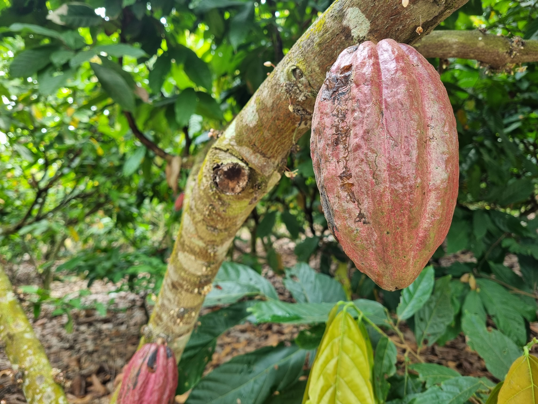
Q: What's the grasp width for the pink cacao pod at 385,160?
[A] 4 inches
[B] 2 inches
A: A
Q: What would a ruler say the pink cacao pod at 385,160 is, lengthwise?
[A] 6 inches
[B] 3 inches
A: A
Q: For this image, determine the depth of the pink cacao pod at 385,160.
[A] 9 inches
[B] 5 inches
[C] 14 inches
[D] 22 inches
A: A
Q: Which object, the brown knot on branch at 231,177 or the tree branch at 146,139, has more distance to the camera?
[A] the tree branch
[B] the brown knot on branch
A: A
